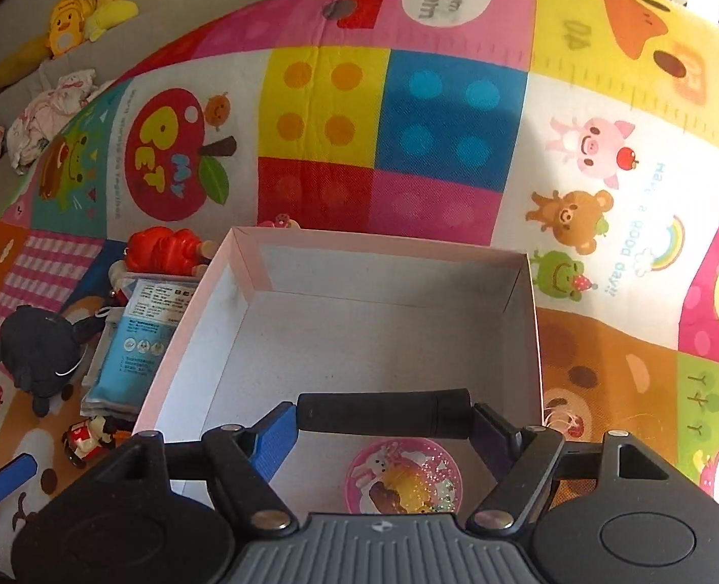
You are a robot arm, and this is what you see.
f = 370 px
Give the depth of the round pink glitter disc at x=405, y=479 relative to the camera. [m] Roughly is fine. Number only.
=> 0.16
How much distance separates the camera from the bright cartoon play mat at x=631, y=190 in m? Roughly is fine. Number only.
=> 0.23
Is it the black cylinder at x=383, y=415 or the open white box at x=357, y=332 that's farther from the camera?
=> open white box
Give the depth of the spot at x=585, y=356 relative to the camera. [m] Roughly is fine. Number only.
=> 0.24
